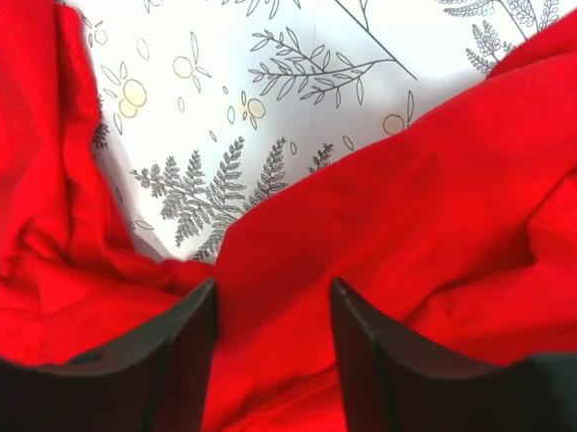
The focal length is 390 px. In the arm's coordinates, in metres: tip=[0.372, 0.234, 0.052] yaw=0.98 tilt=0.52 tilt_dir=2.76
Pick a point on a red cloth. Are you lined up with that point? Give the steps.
Red cloth: at (457, 221)
Spot straight below the gripper: (277, 273)
Error right in the picture ≈ 0.069 m
Error up in the picture ≈ 0.022 m
Picture right, in the arm's axes = (cos(yaw), sin(yaw)) = (cos(0.98), sin(0.98)) = (0.557, 0.830)
Picture up, in the arm's axes = (-sin(yaw), cos(yaw)) = (-0.830, 0.557)
Move = error right × picture right + error up × picture up = 0.069 × (0.557, 0.830) + 0.022 × (-0.830, 0.557) = (0.020, 0.070) m
Goal = tip + move = (0.372, 0.234) + (0.020, 0.070) = (0.392, 0.304) m
Length of the move = √(0.020² + 0.070²) = 0.073 m
Lined up (within 0.02 m)? 0.073 ≥ 0.02, so no
